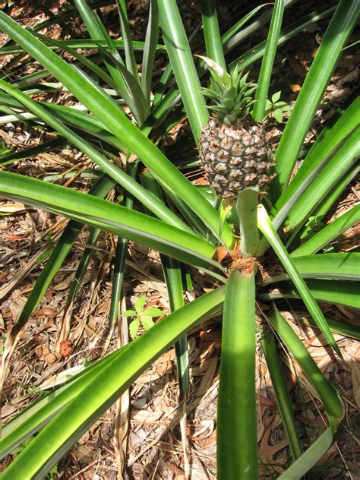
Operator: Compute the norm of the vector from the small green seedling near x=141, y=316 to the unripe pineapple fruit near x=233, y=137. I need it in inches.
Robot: 16.9 inches
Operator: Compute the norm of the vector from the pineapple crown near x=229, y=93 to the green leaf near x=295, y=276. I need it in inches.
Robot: 11.2 inches
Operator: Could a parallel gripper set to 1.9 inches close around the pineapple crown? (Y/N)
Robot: N
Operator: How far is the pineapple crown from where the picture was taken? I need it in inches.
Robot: Roughly 41.3 inches.
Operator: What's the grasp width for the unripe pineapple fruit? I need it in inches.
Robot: It's about 4.0 inches across.
